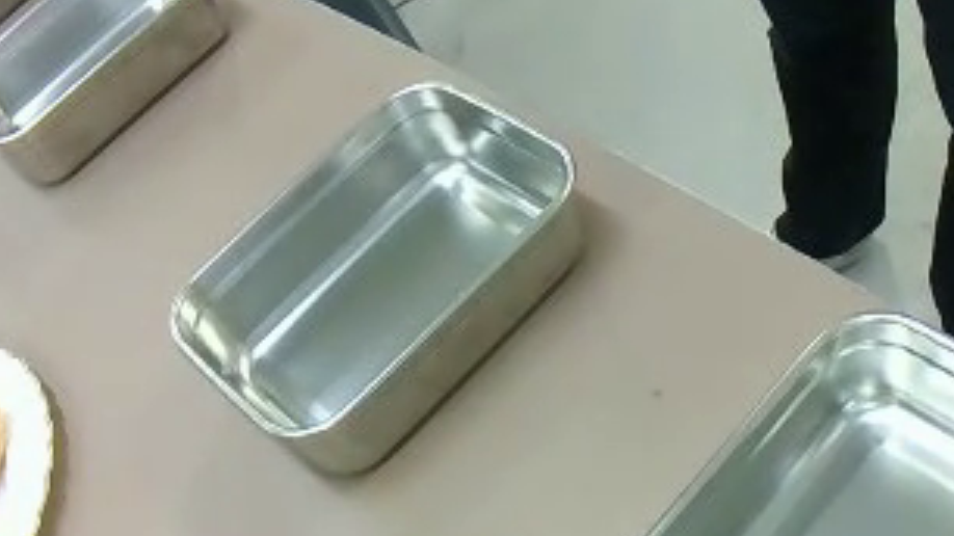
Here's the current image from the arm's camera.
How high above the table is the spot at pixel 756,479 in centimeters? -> Its height is 3.0 centimetres.
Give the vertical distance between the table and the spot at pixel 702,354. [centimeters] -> Its height is 0.0 centimetres.
